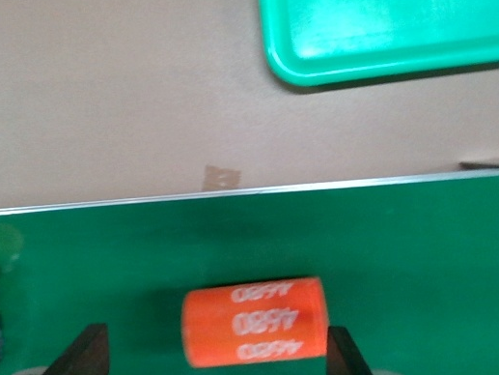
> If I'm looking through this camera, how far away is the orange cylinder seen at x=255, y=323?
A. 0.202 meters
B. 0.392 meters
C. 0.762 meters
A.
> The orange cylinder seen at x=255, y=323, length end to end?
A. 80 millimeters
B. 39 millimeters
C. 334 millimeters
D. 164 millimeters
A.
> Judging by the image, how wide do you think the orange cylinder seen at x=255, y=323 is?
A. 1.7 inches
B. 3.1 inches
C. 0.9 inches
A.
